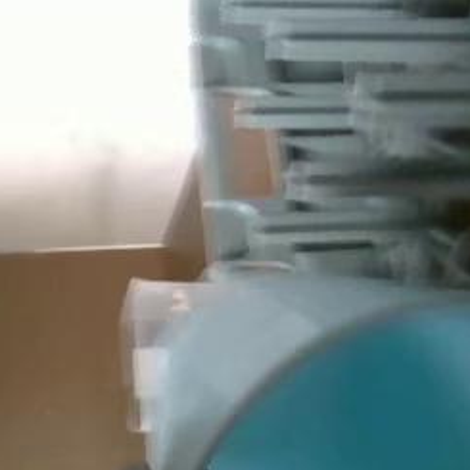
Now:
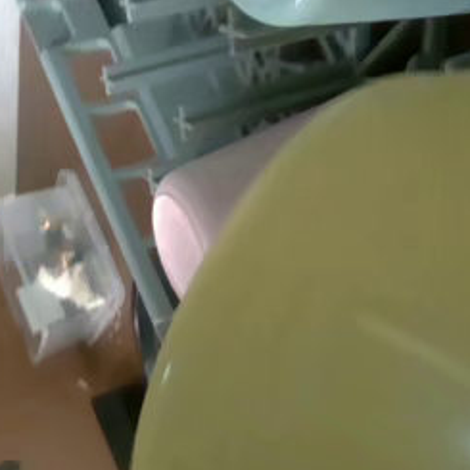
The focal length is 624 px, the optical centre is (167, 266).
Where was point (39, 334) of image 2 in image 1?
[139, 402]
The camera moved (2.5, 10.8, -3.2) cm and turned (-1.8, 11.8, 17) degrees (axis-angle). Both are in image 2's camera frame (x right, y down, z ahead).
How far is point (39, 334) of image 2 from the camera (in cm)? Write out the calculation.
In image 1: (139, 402)
Lens distortion: small
Without the rotation = (139, 402) rotated by (1.8, -11.8, -17) degrees = (49, 406)
Shift in y = 406 - 334 = 72 px
Pixels from centre = 406 - 266 = 140 px
Depth = (focal length * move down - pixels from centre * move ahead) / shift = (624 * 10.8 - 140 * (-3.2)) / 72 = (6739.2 - (-448)) / 72 = 7187.2 / 72 = 99.8 cm
